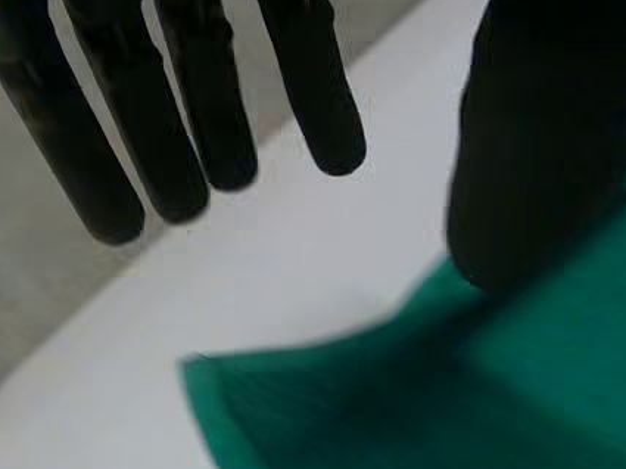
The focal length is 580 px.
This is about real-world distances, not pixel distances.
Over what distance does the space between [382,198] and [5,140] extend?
1.337 ft

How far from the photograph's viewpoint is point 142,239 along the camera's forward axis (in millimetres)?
648

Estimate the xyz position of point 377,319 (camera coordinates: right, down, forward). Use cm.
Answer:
(3.3, 4.4, 29.7)

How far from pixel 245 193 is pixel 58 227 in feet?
0.699

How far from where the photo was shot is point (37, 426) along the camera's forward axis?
466 millimetres

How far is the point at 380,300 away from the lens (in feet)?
1.007

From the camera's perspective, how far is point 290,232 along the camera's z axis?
443 millimetres

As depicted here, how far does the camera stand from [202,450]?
30.3cm

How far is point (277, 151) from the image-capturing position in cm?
61.8

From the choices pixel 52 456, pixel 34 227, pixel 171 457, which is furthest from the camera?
pixel 34 227

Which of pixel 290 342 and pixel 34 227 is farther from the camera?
pixel 34 227

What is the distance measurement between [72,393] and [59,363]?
91 millimetres

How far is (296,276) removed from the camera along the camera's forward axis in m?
0.383

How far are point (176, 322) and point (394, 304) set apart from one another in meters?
0.215

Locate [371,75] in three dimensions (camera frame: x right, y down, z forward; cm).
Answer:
(6.0, -16.3, 60.9)

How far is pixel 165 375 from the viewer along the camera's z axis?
39.3cm

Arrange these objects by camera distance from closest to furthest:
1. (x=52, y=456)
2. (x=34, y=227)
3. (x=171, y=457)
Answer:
(x=171, y=457), (x=52, y=456), (x=34, y=227)

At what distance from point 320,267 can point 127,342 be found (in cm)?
20.8

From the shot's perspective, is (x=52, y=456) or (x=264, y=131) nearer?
(x=52, y=456)

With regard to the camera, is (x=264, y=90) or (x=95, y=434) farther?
(x=264, y=90)

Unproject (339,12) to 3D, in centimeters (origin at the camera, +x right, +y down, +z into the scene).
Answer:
(3.0, -25.3, 67.3)

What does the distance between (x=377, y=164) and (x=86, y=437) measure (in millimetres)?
290

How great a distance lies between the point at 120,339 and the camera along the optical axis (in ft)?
1.627
